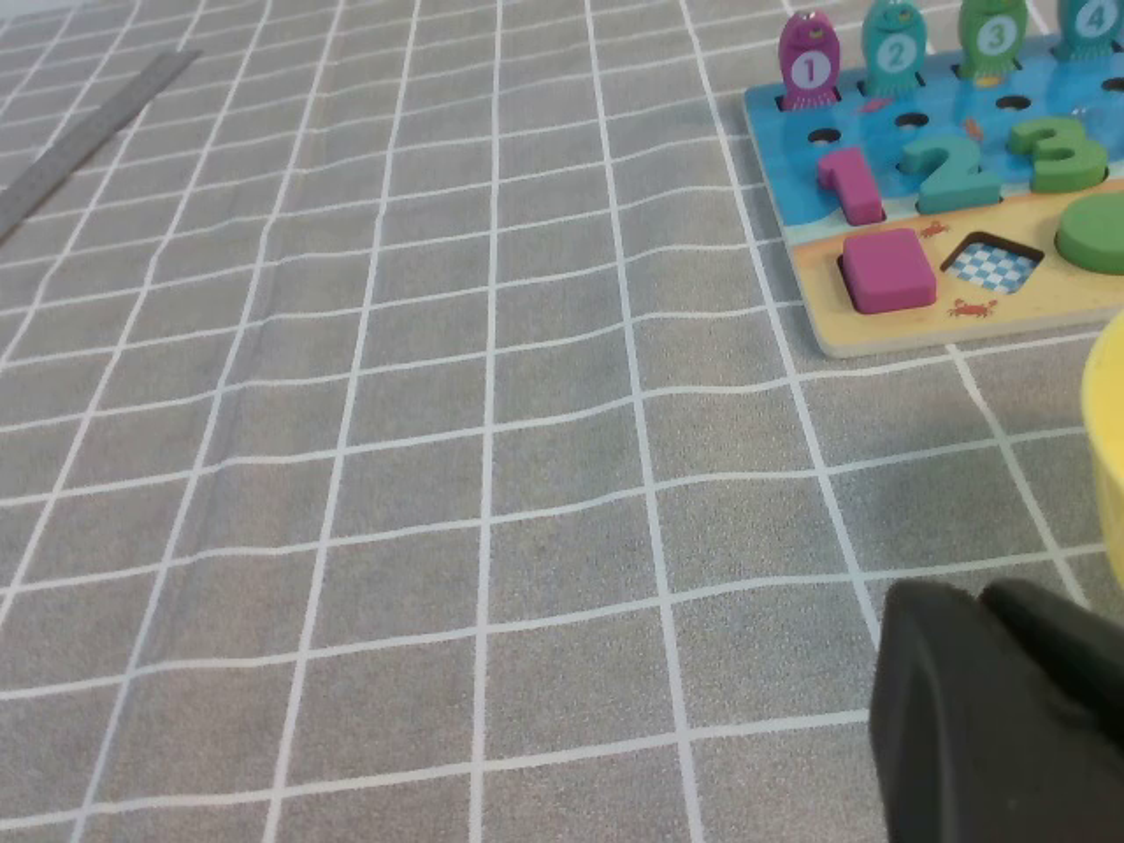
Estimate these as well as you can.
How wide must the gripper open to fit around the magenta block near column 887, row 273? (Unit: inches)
I'd estimate 1.0 in.
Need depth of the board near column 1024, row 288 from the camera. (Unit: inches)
12.9 in from the camera.
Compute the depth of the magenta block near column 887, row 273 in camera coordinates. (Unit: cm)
Somewhere near 33.1 cm.
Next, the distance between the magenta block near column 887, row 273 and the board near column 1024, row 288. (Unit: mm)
They're about 40 mm apart.
